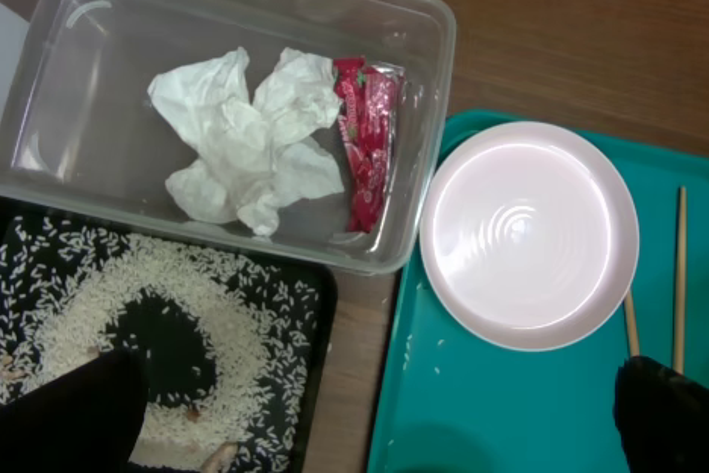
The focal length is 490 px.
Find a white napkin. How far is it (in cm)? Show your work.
Location: (262, 169)
Edge pixels: (236, 52), (270, 234)
Size in pixels = √((270 - 236)² + (234 - 52)²) = 185 px
True size ≈ 14.6 cm
Depth = focal length × true size / size in pixels = 490 × 14.6 / 185 = 38.7 cm
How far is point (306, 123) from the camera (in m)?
0.37
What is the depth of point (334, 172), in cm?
38.2
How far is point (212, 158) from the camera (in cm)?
36.6
